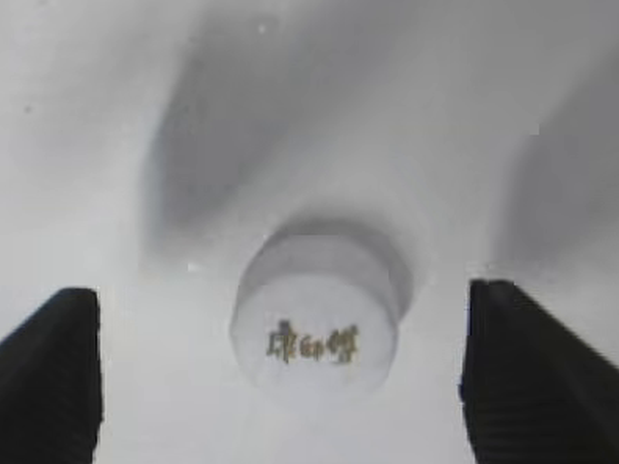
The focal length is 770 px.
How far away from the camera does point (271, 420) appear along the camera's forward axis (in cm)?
15.4

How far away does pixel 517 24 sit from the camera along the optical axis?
113 mm

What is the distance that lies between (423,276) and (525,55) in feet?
0.137

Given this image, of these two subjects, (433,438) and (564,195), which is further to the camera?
(433,438)

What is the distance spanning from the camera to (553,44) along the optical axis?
114mm

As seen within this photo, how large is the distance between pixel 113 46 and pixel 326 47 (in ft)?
0.111

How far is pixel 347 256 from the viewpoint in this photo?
0.132 m

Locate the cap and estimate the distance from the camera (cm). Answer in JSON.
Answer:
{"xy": [315, 329], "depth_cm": 13.0}

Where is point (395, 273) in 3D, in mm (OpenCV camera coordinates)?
(15, 7, 136)

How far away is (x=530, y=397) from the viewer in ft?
0.314

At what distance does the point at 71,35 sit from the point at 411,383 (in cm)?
8.6

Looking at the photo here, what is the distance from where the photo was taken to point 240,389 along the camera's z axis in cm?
15.1

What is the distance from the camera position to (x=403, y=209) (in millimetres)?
129

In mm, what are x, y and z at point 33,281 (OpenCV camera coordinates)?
(-51, 9, 143)

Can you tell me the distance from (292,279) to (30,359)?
4.7 centimetres

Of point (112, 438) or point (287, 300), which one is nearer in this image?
point (287, 300)

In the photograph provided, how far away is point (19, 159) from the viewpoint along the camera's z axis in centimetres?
13.0

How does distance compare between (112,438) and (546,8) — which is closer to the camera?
(546,8)
